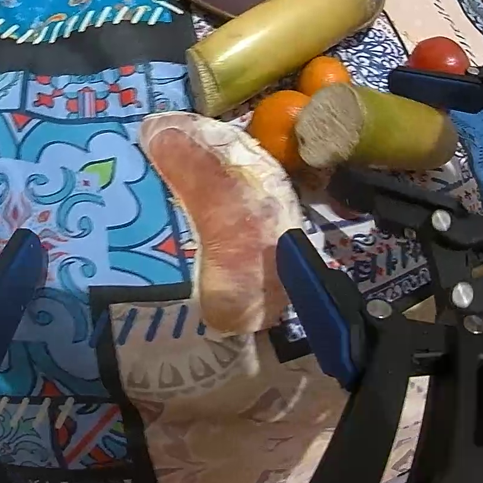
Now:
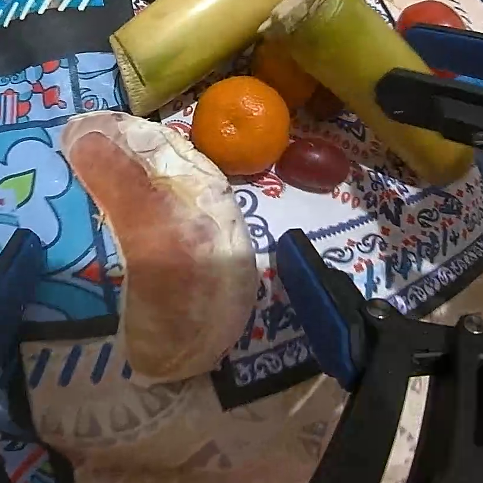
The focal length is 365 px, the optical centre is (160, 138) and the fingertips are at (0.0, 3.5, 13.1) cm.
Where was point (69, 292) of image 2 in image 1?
[148, 262]
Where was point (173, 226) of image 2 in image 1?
[243, 205]
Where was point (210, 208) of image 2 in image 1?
[274, 191]
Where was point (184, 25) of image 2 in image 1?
[253, 46]
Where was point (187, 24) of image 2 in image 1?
[255, 46]
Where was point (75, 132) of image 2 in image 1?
[154, 128]
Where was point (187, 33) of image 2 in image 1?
[256, 53]
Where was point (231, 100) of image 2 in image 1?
[282, 110]
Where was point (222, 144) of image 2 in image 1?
[277, 143]
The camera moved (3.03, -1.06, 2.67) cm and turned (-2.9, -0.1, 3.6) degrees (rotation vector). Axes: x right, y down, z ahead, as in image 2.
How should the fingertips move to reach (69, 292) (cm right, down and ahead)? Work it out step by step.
Same point in image 1: (148, 262)
Lens distortion: too large to triangulate
Depth by eye ≈ 11.5 cm
Right of the camera ≈ -3.2 cm
Down from the camera ≈ 5.3 cm
Offset = (right, down, depth) − fingertips = (-3.2, 5.3, 11.5) − (0.0, 3.5, 13.1) = (-3.2, 1.8, -1.6) cm
Between the fingers? maybe
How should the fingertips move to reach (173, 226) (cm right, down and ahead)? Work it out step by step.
Same point in image 1: (243, 205)
Lens distortion: small
With the camera's turn undone = (243, 205) rotated by (2.9, 0.1, -3.6) degrees = (246, 181)
Parallax in x = 246 − 173 = 73 px
Pixels from centre = 246 − 160 = 86 px
Depth = (focal length × move right − pixels from centre × move ahead) ÷ parallax = (365 × 3.03 − 86 × 2.67) ÷ 73 = (1105.95 − 229.62) ÷ 73 = 876.33 ÷ 73 = 12.0 cm
Right of the camera = (x − centre x) × depth ÷ focal length = (173 − 160) × 12.0 ÷ 365 = 0.4 cm
Down from the camera = (y − centre y) × depth ÷ focal length = (226 − 138) × 12.0 ÷ 365 = 2.9 cm
Offset = (right, down, depth) − fingertips = (0.4, 2.9, 12.0) − (0.0, 3.5, 13.1) = (0.4, -0.6, -1.1) cm
Between the fingers? yes
